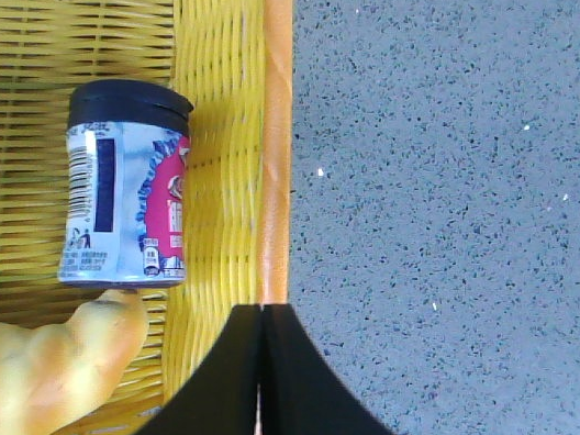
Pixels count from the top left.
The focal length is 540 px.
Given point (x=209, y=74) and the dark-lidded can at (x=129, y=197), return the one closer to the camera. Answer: dark-lidded can at (x=129, y=197)
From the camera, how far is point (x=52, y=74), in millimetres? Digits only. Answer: 241
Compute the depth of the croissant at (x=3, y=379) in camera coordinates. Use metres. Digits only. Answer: 0.190
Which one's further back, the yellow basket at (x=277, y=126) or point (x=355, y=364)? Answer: point (x=355, y=364)
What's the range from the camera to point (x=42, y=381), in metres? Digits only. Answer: 0.195
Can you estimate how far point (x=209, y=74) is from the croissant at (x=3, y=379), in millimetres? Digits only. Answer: 145
